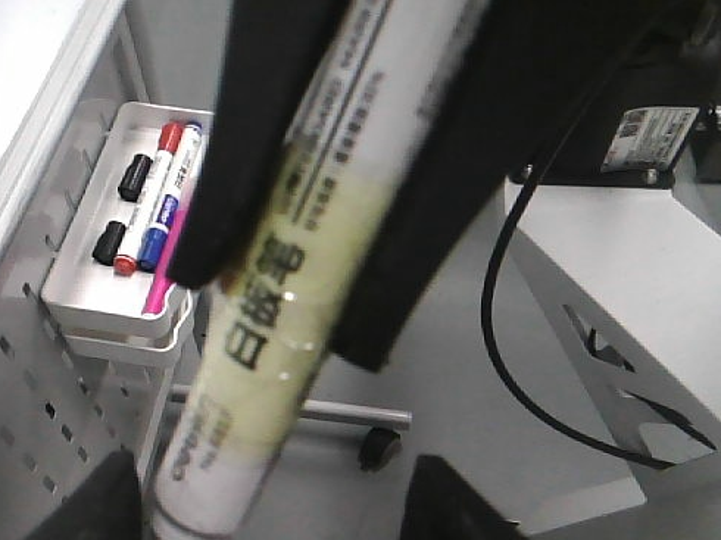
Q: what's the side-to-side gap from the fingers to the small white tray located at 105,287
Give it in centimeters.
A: 11.4 left
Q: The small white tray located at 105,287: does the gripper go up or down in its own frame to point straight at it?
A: down
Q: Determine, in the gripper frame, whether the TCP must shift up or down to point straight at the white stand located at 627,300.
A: down
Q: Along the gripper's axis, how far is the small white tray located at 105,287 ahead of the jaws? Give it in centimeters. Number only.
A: 38.6
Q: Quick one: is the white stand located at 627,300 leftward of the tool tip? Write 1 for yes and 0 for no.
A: 0
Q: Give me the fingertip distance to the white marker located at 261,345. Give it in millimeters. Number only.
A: 33
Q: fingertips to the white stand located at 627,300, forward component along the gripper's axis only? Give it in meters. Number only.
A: 0.316
